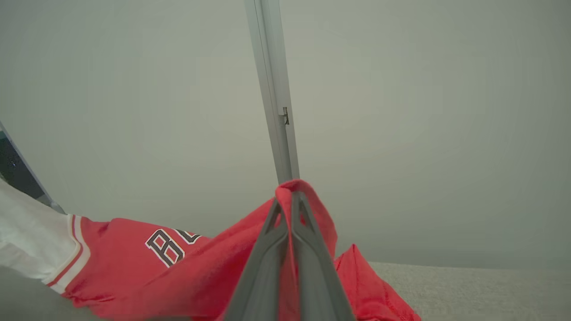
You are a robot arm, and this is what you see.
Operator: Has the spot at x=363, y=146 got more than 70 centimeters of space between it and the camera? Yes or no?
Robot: No.
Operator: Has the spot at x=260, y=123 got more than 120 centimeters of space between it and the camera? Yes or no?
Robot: No.
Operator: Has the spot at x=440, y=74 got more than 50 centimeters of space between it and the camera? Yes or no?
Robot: No.
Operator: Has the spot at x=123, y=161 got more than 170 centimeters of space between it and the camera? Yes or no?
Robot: No.
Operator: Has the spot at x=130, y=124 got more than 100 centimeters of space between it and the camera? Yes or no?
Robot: No.
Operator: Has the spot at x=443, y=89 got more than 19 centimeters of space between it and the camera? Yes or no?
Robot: Yes.
